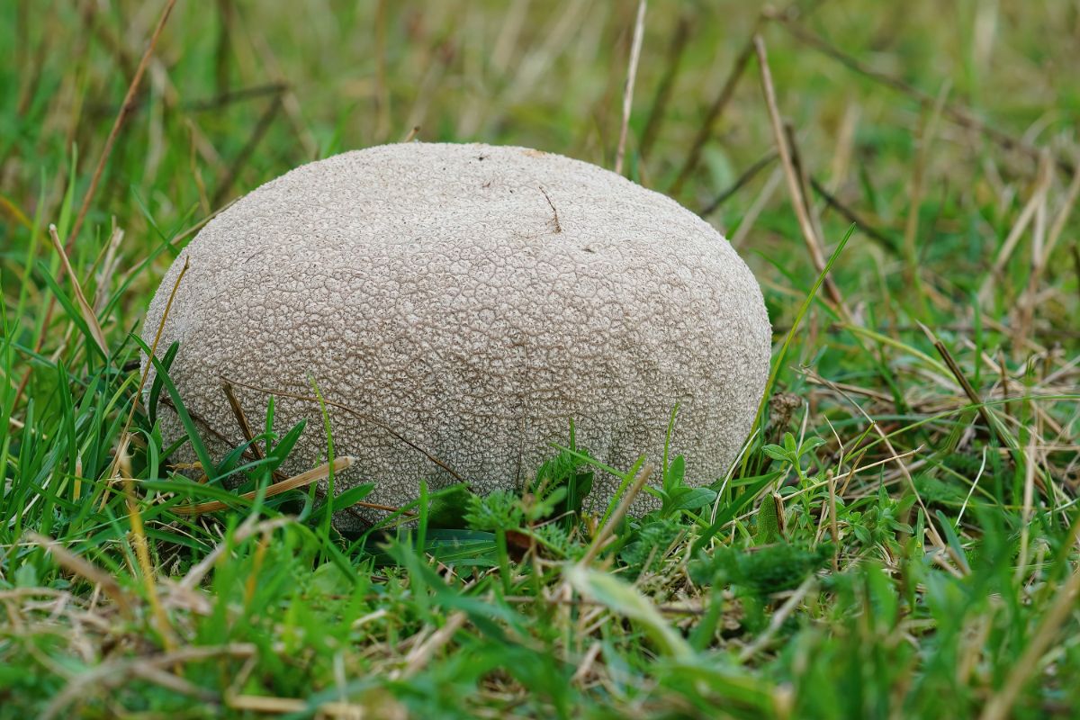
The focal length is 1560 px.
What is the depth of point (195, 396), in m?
0.31
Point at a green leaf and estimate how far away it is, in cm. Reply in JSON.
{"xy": [628, 607], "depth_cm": 25.8}
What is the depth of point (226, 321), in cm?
30.6
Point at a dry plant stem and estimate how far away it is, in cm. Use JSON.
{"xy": [911, 91], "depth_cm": 48.9}
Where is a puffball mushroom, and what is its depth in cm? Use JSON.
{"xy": [466, 319], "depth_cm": 29.8}
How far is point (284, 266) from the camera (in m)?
0.31
